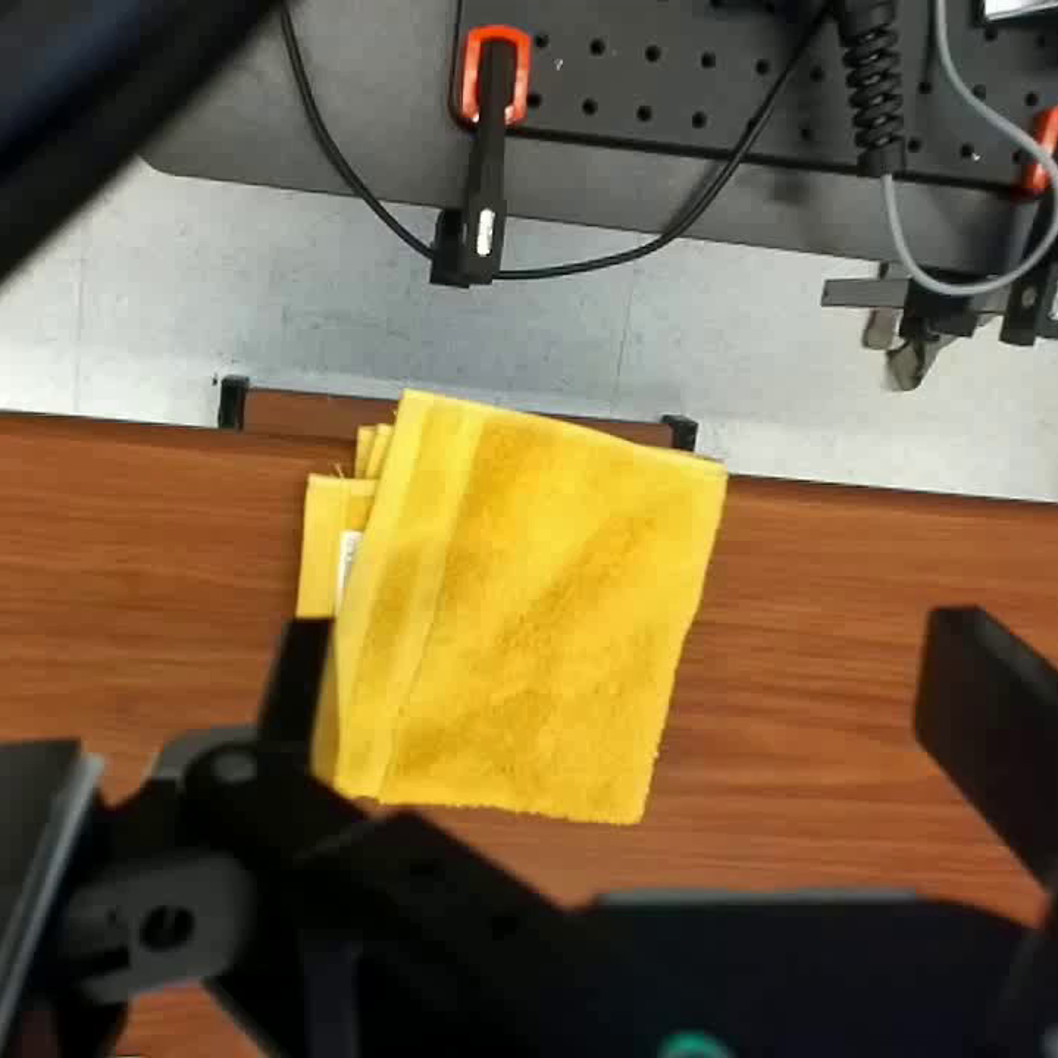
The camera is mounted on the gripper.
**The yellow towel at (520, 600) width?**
15.1 cm

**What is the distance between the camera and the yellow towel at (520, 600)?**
46.6 cm

